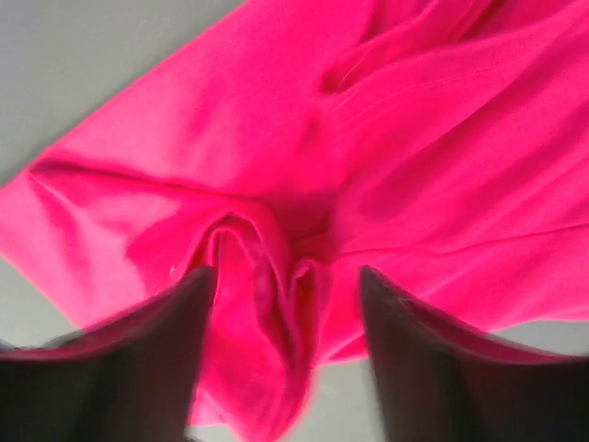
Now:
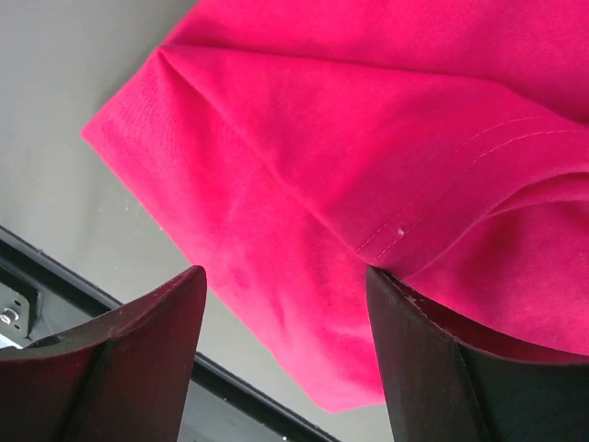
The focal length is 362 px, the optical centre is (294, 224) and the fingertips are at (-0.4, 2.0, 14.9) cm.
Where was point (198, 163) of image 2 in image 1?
[64, 245]
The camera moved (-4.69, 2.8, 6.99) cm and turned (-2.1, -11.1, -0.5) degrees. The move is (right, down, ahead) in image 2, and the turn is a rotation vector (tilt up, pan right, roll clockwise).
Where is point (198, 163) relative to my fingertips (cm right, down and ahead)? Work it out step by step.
Same point in image 1: (64, 245)
Lens distortion: small
With the camera's turn undone = (64, 245) rotated by (2.1, 11.1, 0.5) degrees = (153, 229)
Disparity in y = 229 - 163 = 66 px
Pixels from centre = 229 - 224 = 5 px
Depth = (focal length × move down - pixels from centre × move ahead) / disparity = (362 × 2.8 - 5 × 6.99) / 66 = (1013.6 - 34.95) / 66 = 978.65 / 66 = 14.8 cm
Right of the camera = (x - centre x) × depth / focal length = (198 - 294) × 14.8 / 362 = -3.9 cm
Down from the camera = (y - centre y) × depth / focal length = (163 - 224) × 14.8 / 362 = -2.5 cm
Offset = (right, down, depth) - fingertips = (-3.9, -2.5, 14.8) - (-0.4, 2.0, 14.9) = (-3.5, -4.5, -0.1) cm
Is that point where the fingertips would close? no
